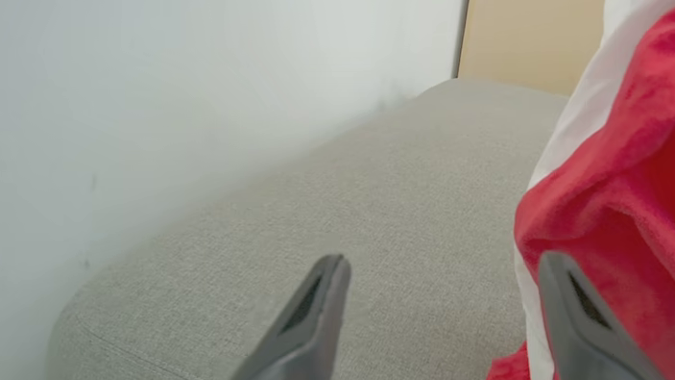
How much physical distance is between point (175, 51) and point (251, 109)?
169 mm

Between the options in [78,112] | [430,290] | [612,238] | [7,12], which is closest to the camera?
[612,238]

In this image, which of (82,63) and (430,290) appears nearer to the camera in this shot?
(430,290)

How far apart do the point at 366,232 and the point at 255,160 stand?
0.397 meters

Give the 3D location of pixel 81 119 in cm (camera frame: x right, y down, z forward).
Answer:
(-27.3, -7.4, 57.3)

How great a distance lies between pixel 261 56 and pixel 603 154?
709mm

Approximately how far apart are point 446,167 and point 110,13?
0.417 m

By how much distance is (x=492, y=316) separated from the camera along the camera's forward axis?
0.385 meters

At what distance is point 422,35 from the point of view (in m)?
1.254

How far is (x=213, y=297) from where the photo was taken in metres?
0.433

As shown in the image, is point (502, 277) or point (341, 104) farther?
point (341, 104)

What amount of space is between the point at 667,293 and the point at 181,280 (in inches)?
15.88

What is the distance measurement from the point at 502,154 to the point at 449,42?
0.835 meters

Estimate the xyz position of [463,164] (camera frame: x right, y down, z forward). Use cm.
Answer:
(16.9, -3.5, 61.9)

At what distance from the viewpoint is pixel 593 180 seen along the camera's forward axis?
0.142 m

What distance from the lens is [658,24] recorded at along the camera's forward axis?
138 millimetres

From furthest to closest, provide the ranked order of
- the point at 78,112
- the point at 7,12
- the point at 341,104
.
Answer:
the point at 341,104, the point at 78,112, the point at 7,12

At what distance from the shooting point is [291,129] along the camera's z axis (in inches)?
35.55

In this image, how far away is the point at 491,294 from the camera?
406 millimetres

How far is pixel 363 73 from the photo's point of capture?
3.455 ft

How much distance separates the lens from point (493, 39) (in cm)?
126.1

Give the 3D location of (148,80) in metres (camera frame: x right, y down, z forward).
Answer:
(-0.225, -0.132, 0.634)

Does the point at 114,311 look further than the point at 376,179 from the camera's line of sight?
No
